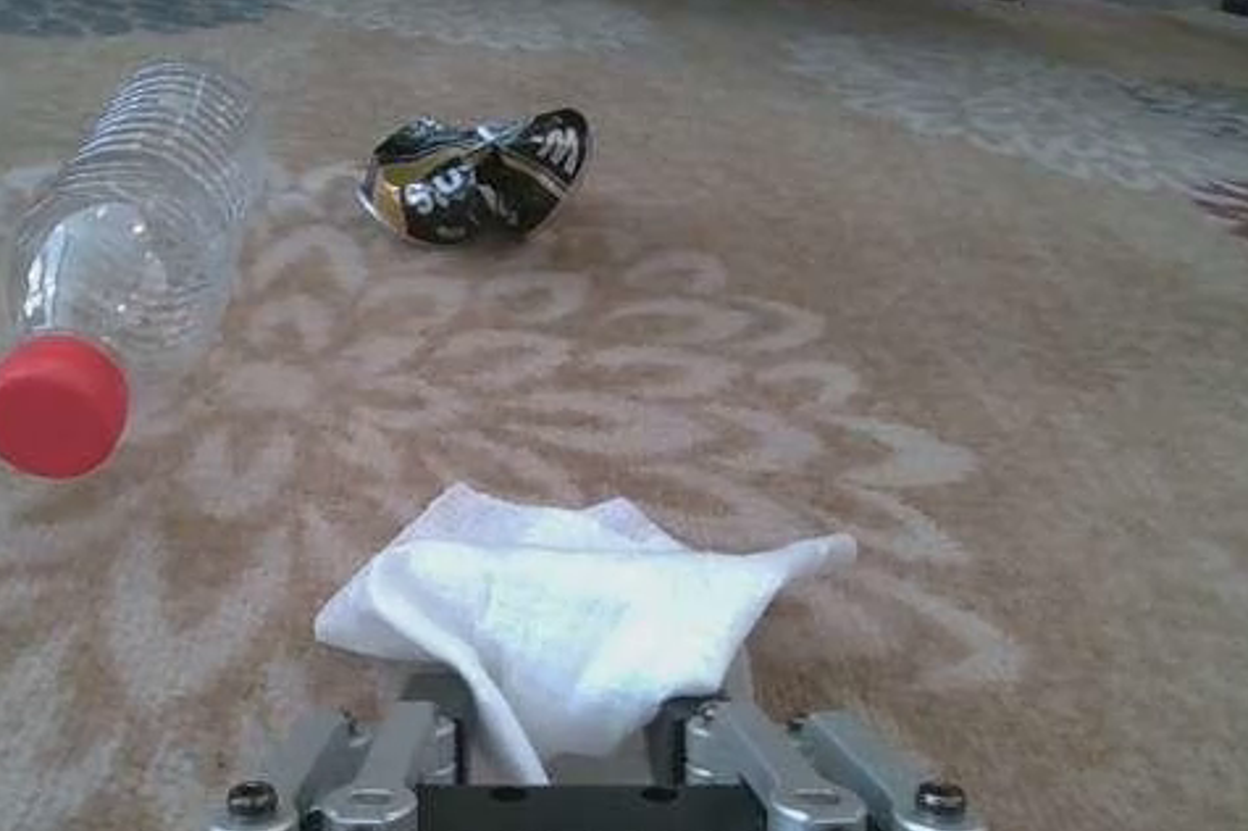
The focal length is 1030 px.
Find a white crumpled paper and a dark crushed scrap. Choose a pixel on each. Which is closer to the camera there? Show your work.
White crumpled paper: pixel (574, 614), depth ~ 21.6 cm
Dark crushed scrap: pixel (474, 177), depth ~ 40.7 cm
Comparison: 21.6 < 40.7
Closer: white crumpled paper
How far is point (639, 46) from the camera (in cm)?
82.3
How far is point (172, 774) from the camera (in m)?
0.202
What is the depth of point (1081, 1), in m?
1.458
